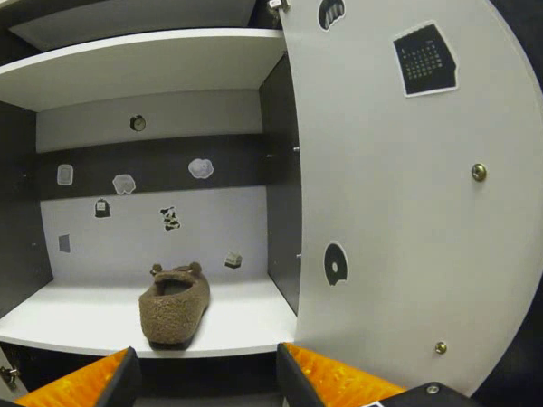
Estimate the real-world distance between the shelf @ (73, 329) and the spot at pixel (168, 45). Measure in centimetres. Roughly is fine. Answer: 52cm.
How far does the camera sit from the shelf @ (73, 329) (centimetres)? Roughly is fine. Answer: 34cm.
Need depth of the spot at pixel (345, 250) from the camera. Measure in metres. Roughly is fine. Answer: 0.24m.
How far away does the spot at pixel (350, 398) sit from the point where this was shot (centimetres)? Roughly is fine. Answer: 9cm.
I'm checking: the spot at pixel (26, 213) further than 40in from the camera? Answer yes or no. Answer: No.
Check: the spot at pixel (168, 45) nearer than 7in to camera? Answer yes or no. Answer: No.
